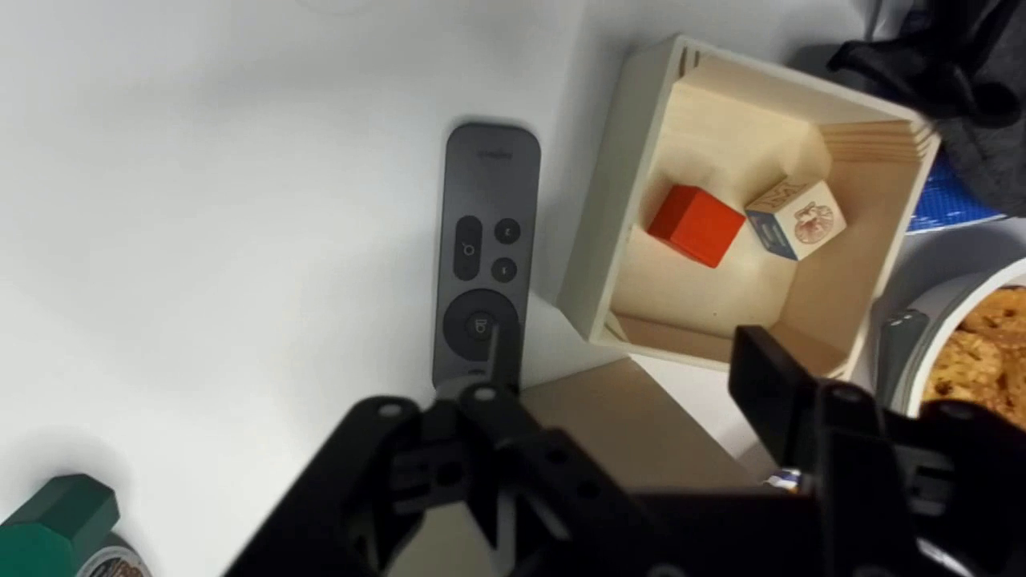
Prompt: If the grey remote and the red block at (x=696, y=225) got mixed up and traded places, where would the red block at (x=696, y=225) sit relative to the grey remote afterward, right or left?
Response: left

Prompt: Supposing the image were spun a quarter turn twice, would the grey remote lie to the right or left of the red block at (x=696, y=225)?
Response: right

